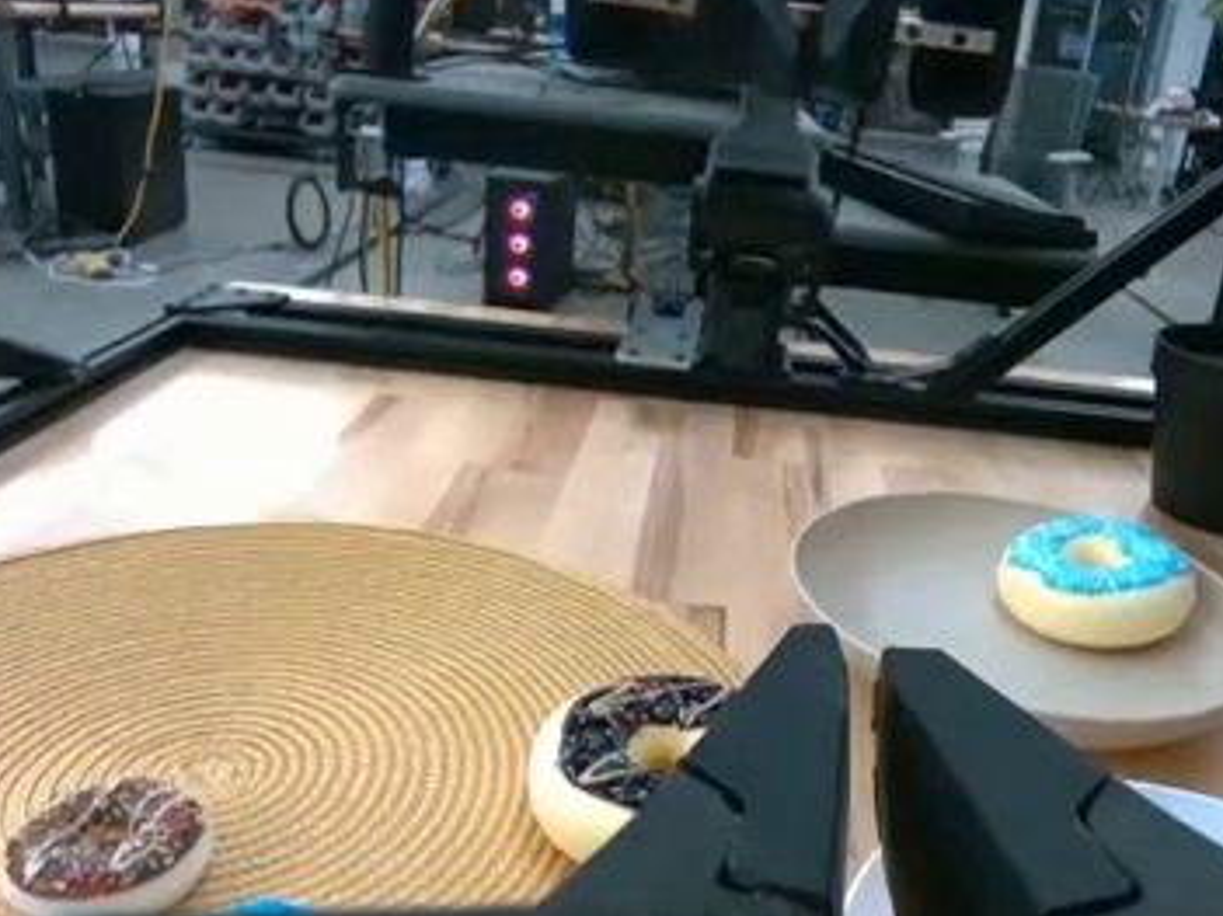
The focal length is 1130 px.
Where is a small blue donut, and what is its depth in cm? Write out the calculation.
Pixel: (1043, 555)
Endpoints: (1008, 555), (1182, 555)
Apparent size = 1182 - 1008 = 174 px
Actual size ~ 7.9 cm
Depth = focal length * actual size / apparent size = 1130 * 7.9 / 174 = 51.3 cm
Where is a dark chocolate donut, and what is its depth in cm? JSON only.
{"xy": [663, 698], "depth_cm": 37.0}
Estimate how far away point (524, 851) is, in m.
0.351
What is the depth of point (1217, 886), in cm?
6.1
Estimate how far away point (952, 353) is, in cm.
94.2
